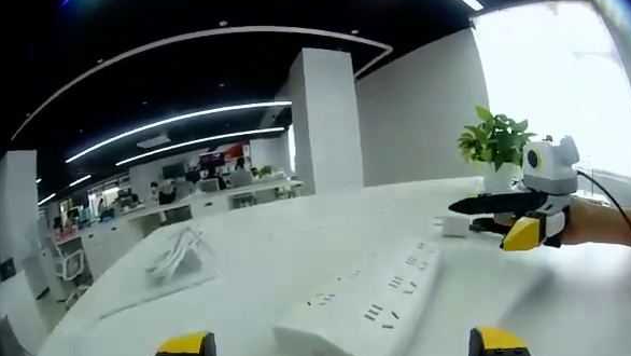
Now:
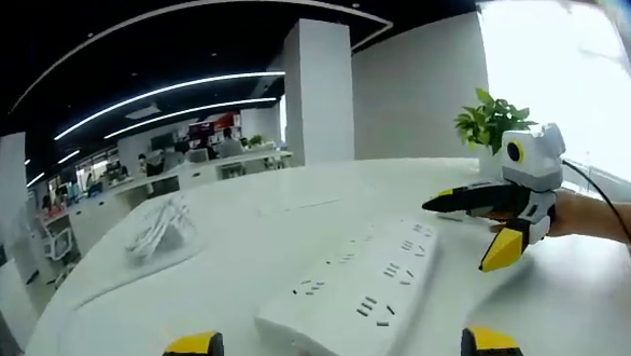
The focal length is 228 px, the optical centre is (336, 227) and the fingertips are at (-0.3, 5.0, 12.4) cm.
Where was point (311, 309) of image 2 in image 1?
[324, 316]
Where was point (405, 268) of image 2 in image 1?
[408, 279]
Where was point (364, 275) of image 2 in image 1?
[371, 287]
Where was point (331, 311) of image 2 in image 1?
[341, 318]
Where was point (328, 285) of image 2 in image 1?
[339, 296]
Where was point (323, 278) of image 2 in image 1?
[334, 291]
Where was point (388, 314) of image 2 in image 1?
[392, 318]
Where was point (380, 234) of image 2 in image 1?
[386, 252]
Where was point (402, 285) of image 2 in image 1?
[405, 294]
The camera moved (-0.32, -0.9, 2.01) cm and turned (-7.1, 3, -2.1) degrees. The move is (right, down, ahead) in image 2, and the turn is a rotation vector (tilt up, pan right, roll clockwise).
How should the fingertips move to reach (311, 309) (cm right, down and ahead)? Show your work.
In image 1: (324, 316)
Lens distortion: too large to triangulate
Depth by eye ≈ 13.5 cm
Right of the camera ≈ -1.6 cm
Down from the camera ≈ 5.0 cm
From the fingertips = (right, down, depth) - fingertips = (-1.6, 5.0, 13.5) - (-0.3, 5.0, 12.4) = (-1.3, 0.0, 1.1) cm
Between the fingers? maybe
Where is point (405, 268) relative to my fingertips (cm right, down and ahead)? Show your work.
In image 1: (408, 279)
Lens distortion: too large to triangulate
Depth by eye ≈ 17.9 cm
Right of the camera ≈ 5.6 cm
Down from the camera ≈ 3.3 cm
From the fingertips = (right, down, depth) - fingertips = (5.6, 3.3, 17.9) - (-0.3, 5.0, 12.4) = (5.9, -1.7, 5.5) cm
Between the fingers? no
